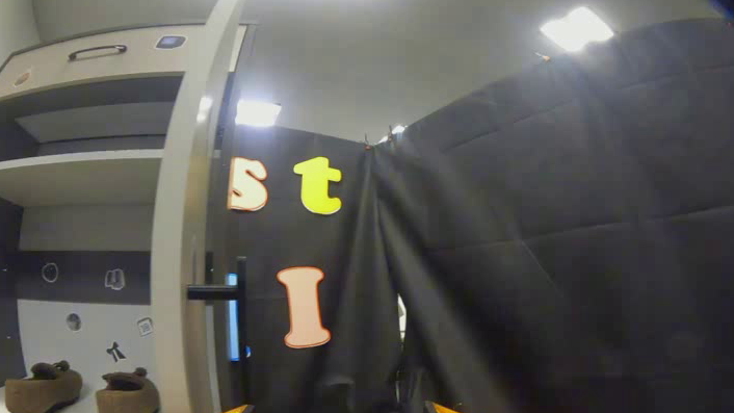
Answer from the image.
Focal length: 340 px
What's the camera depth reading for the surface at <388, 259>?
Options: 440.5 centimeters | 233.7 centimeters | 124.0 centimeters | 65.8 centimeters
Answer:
124.0 centimeters
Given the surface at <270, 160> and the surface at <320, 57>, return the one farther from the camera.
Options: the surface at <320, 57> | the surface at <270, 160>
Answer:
the surface at <320, 57>
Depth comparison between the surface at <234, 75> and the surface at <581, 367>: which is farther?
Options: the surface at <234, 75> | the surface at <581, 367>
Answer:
the surface at <581, 367>
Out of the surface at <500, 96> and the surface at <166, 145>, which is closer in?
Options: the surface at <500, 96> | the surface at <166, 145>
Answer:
the surface at <166, 145>
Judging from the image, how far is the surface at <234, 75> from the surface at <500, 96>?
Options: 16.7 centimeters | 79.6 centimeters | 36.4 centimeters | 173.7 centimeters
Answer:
79.6 centimeters
